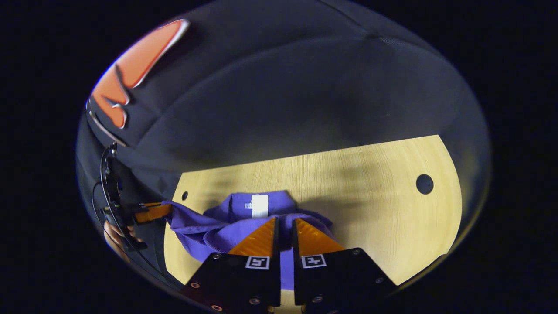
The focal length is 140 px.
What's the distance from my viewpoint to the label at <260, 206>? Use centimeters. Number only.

34.2

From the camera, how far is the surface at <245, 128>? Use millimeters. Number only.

239

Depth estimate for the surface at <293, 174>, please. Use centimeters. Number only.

38.1

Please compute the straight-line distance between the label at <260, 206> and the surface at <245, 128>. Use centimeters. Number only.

22.4

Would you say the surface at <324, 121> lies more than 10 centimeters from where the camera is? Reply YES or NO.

YES

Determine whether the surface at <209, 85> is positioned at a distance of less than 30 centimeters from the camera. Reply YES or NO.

YES

